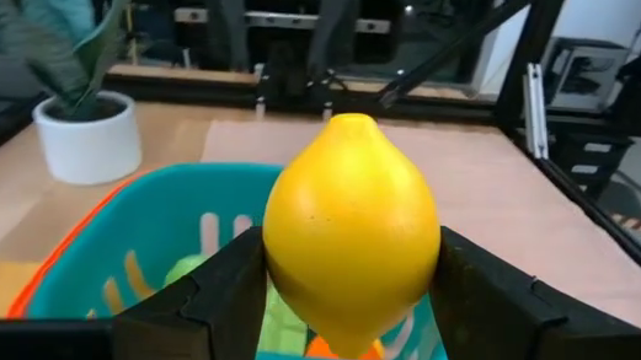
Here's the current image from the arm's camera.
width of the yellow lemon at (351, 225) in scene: 5 cm.
